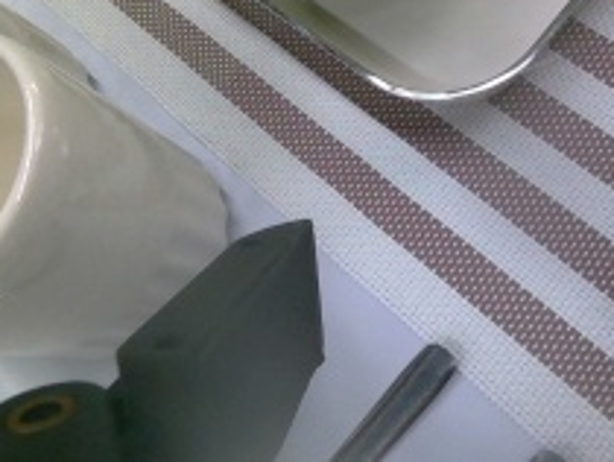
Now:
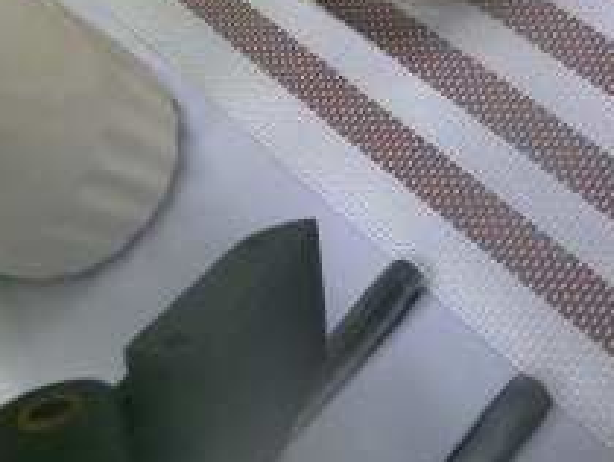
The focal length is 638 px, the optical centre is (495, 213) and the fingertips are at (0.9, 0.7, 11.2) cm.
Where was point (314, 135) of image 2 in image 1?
[351, 225]
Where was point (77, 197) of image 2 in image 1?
[146, 292]
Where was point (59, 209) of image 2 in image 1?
[130, 304]
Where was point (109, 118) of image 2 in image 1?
[175, 221]
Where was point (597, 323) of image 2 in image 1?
[610, 401]
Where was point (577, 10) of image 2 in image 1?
[588, 112]
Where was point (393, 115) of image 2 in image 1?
[423, 207]
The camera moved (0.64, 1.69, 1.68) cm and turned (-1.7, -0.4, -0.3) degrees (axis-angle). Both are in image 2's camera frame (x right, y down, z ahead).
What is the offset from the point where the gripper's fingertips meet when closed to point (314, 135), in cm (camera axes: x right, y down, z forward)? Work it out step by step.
Match in image 1: (351, 225)
Lens distortion: small
With the camera's turn undone = (351, 225) rotated by (1.7, 0.4, 0.3) degrees = (356, 205)
Shift in y = 205 - 135 = 70 px
Pixels from centre = 205 - 213 = -8 px
Depth = (focal length * move down - pixels from centre * move ahead) / shift = (638 * 1.69 - (-8) * 1.68) / 70 = (1078.22 - (-13.44)) / 70 = 1091.66 / 70 = 15.6 cm
Right of the camera = (x - centre x) * depth / focal length = (314 - 495) * 15.6 / 638 = -4.4 cm
Down from the camera = (y - centre y) * depth / focal length = (135 - 213) * 15.6 / 638 = -1.9 cm
Offset = (right, down, depth) - fingertips = (-4.4, -1.9, 15.6) - (0.9, 0.7, 11.2) = (-5.3, -2.6, 4.4) cm
If I closed now, would that point be between the fingertips? no
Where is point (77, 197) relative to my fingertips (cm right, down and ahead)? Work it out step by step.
Match in image 1: (146, 292)
Lens distortion: small
With the camera's turn undone = (146, 292) rotated by (1.7, 0.4, 0.3) degrees = (153, 271)
Shift in x = 153 - 77 = 76 px
Pixels from centre = 153 - 495 = -342 px
Depth = (focal length * move right - pixels from centre * move ahead) / shift = (638 * 0.64 - (-342) * 1.68) / 76 = (408.32 - (-574.56)) / 76 = 982.88 / 76 = 12.9 cm
Right of the camera = (x - centre x) * depth / focal length = (77 - 495) * 12.9 / 638 = -8.5 cm
Down from the camera = (y - centre y) * depth / focal length = (197 - 213) * 12.9 / 638 = -0.3 cm
Offset = (right, down, depth) - fingertips = (-8.5, -0.3, 12.9) - (0.9, 0.7, 11.2) = (-9.4, -1.0, 1.7) cm
If I closed now, would that point be between the fingertips? no
